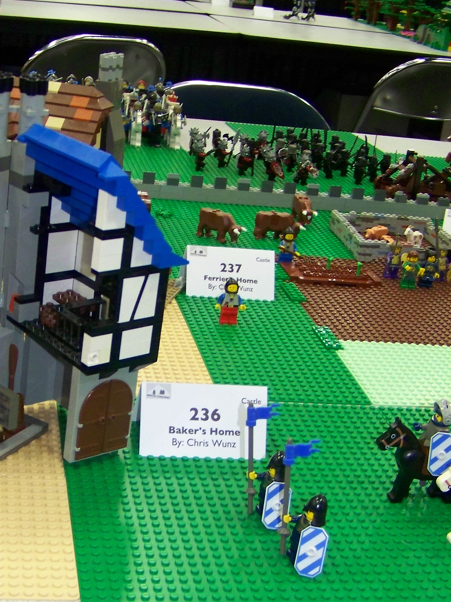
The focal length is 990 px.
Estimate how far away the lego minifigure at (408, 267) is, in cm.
105.1
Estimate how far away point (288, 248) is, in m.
1.063
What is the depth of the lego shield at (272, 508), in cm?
60.8
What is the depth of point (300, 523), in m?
0.561
